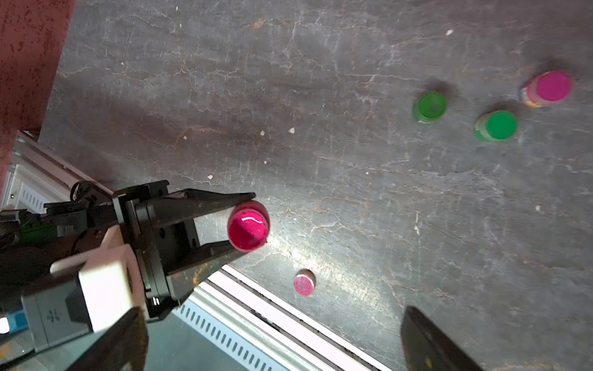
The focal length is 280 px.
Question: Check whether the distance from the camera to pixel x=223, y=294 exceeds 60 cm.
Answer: Nope

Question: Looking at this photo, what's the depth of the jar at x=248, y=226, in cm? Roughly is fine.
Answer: 20 cm

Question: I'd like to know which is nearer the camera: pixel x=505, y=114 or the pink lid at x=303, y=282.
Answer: Pixel x=505, y=114

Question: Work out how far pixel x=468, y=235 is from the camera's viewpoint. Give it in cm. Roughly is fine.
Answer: 39 cm

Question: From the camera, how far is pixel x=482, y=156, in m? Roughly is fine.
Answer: 0.38 m

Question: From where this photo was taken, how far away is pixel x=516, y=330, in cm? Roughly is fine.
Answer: 39 cm

